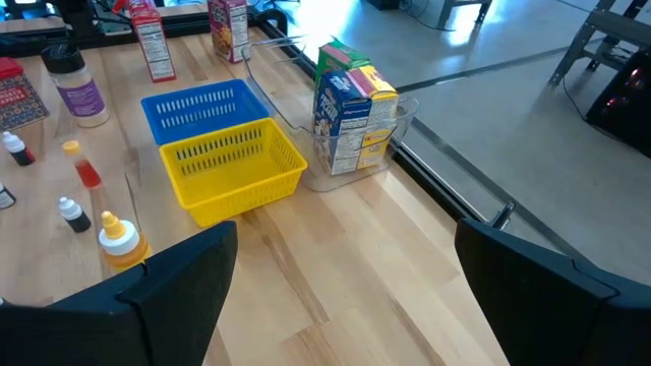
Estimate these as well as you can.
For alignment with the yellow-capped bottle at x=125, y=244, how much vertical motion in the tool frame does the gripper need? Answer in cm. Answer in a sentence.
Moving 8.8 centimetres down aligns it.
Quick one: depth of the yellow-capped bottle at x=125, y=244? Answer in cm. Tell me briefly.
Depth: 27.1 centimetres.
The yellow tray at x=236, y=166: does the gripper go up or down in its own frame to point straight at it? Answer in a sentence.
It's down.
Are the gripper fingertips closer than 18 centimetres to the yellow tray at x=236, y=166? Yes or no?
no
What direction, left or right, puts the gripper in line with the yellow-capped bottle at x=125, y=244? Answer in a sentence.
Pretty sure it's left.
